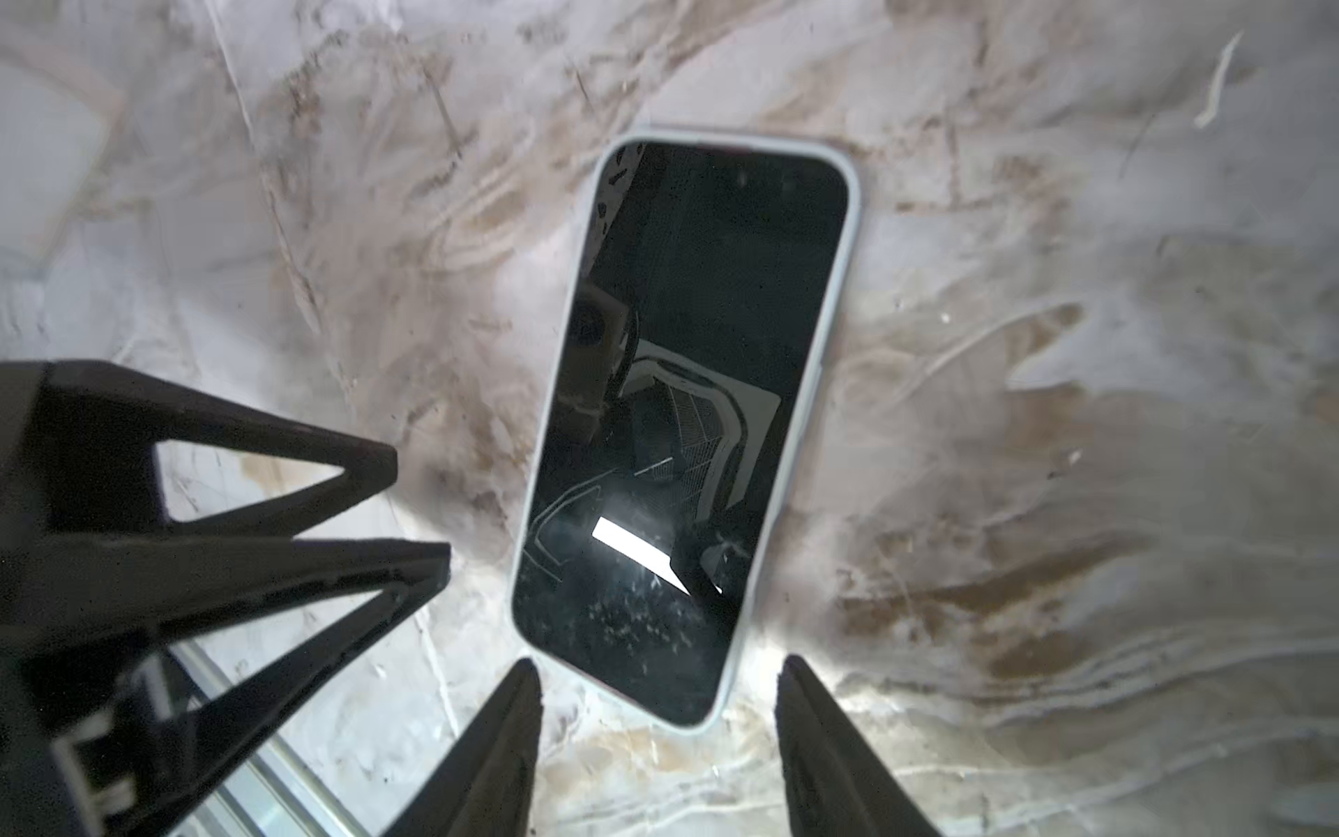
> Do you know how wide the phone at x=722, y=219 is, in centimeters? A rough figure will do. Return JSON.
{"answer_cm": 8}
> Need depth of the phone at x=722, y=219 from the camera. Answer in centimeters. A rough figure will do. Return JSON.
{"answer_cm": 13}
